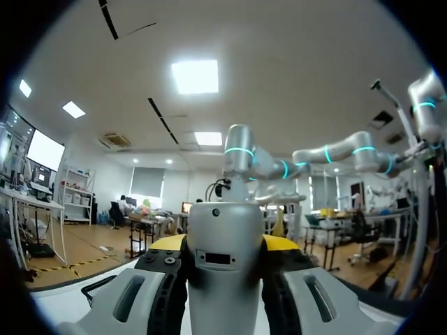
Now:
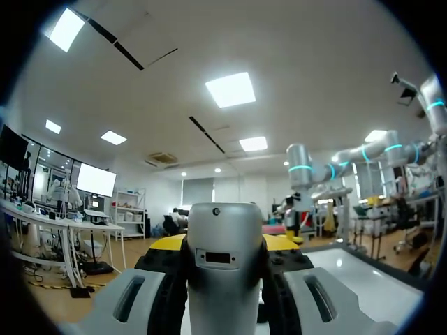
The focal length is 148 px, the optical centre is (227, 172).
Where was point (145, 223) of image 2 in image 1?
[92, 208]
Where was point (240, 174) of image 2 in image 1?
[191, 168]
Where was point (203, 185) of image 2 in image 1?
[152, 175]
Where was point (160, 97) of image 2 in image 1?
[125, 72]
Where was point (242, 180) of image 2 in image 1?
[192, 175]
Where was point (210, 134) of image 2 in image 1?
[166, 121]
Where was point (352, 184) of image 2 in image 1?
[306, 192]
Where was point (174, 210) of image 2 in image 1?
[122, 197]
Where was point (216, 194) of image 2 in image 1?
[164, 186]
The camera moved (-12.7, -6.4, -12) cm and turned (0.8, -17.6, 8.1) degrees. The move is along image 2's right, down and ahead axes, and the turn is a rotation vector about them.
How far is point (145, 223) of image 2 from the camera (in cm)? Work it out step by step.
Same point in image 1: (92, 208)
Lens distortion: too large to triangulate
Estimated depth ≈ 430.5 cm
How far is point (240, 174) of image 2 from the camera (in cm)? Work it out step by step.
Same point in image 1: (191, 168)
Lens distortion: small
Without the rotation = (191, 168) rotated by (-0.8, 17.6, -8.1) degrees = (237, 172)
Disparity in x = 237 - 240 = -3 px, too small to triangulate
Estimated depth ≈ 533.2 cm
